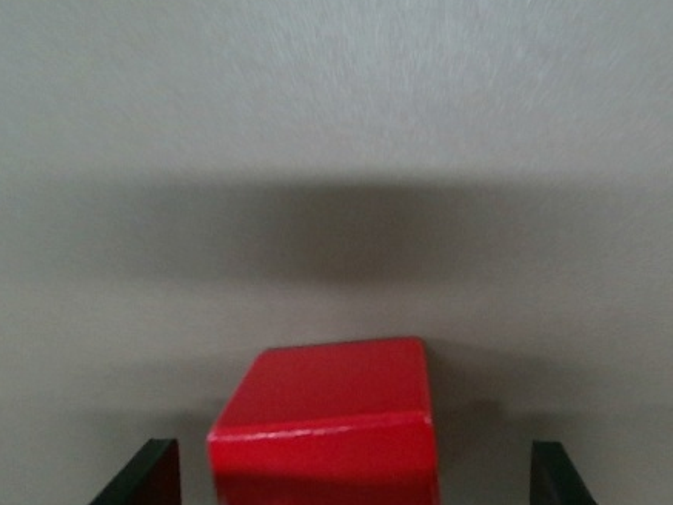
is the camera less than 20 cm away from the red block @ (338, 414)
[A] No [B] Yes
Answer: B
